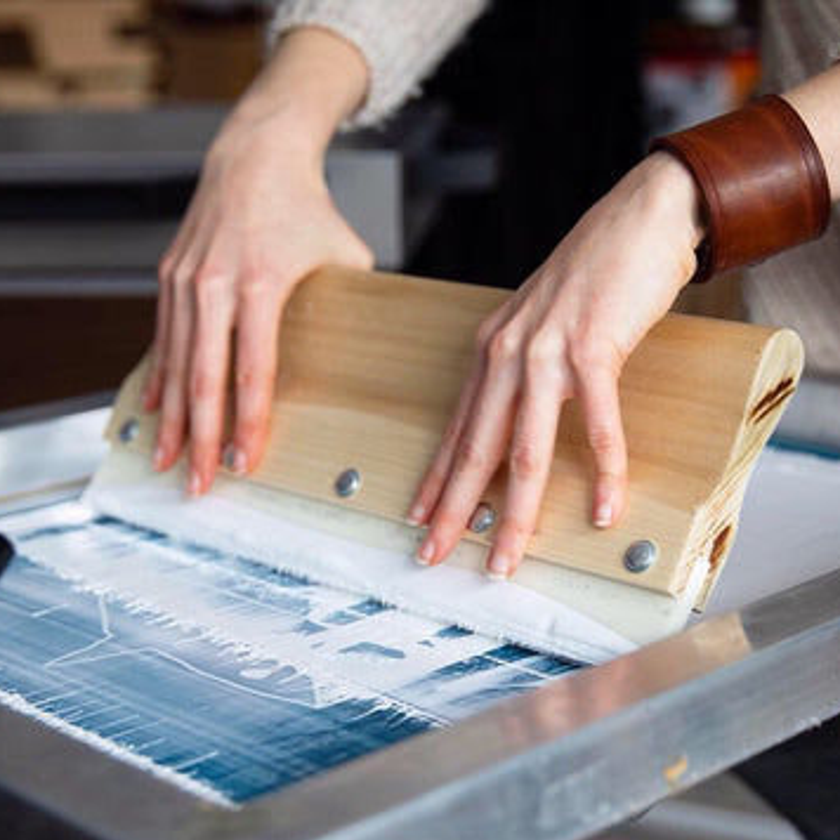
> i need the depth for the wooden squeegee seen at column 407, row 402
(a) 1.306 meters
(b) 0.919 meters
(a) 1.306 meters
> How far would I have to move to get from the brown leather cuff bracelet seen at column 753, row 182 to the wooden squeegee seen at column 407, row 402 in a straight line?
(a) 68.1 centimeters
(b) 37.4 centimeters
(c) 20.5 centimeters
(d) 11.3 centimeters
(c) 20.5 centimeters
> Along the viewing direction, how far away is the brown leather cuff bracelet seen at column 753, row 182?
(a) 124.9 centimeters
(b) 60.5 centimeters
(a) 124.9 centimeters
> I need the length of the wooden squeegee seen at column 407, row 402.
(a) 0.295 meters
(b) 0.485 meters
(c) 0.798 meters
(a) 0.295 meters
